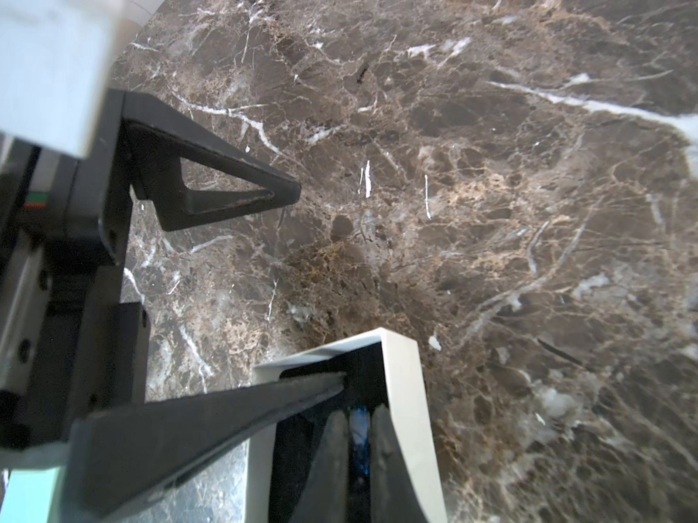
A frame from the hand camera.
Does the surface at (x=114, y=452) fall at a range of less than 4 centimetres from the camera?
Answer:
no
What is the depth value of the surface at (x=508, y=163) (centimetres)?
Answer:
Roughly 15.7 centimetres.
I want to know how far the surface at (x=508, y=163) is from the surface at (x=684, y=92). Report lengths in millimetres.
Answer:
It's about 81 millimetres.
